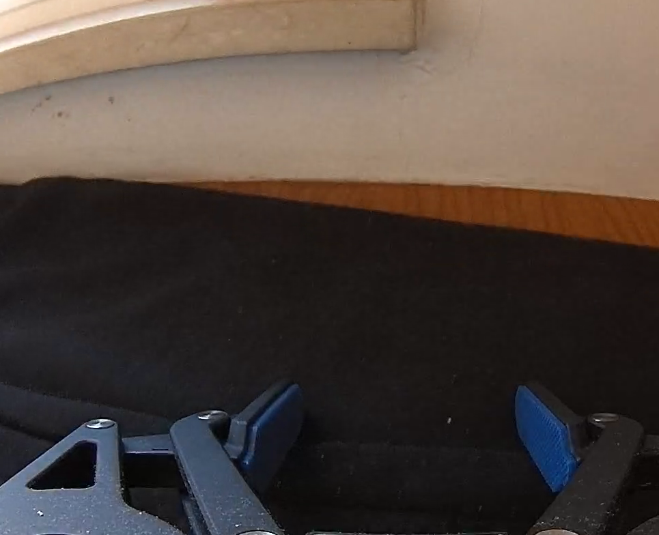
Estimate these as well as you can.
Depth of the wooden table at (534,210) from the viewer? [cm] 25.9 cm
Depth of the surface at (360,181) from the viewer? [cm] 29.1 cm
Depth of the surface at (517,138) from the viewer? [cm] 25.8 cm
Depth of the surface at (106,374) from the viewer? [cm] 15.7 cm
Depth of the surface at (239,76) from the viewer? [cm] 26.6 cm
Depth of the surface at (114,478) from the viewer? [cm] 7.2 cm
